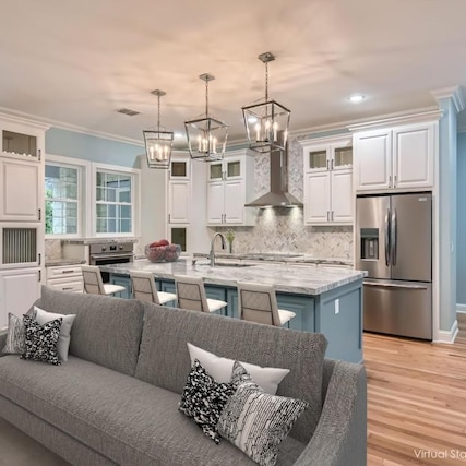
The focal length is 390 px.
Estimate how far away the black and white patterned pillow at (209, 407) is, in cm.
176.7
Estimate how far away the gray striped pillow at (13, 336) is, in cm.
280.3
